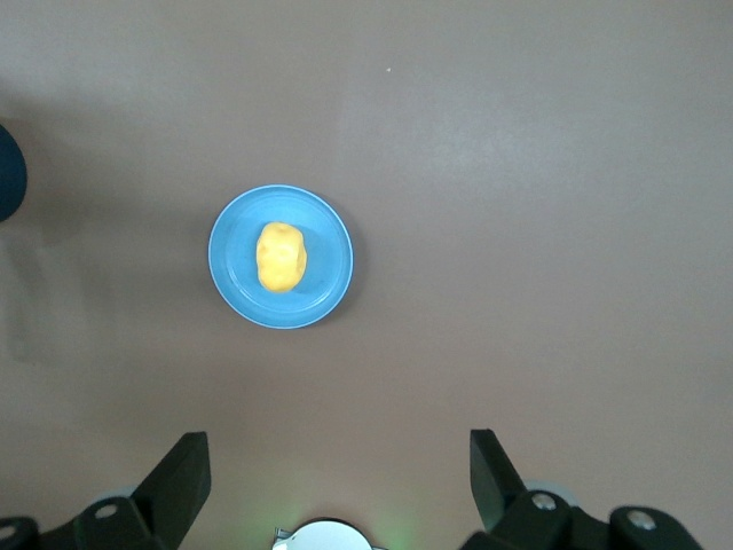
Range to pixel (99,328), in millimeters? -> around 667mm
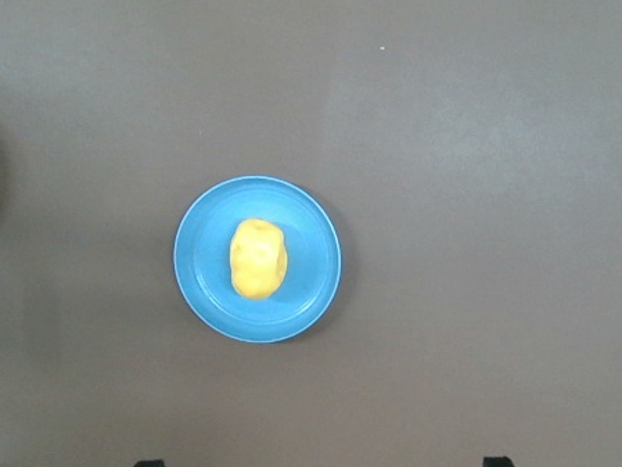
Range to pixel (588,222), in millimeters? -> around 609mm
